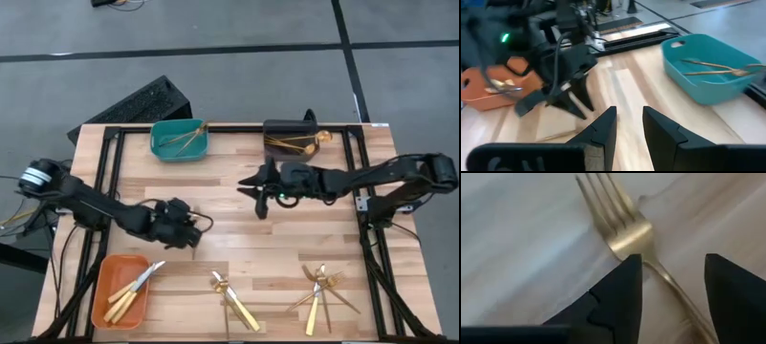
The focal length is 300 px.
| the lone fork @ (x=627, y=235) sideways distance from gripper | Left by 2.0 cm |
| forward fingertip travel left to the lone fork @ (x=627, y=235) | 4.4 cm |
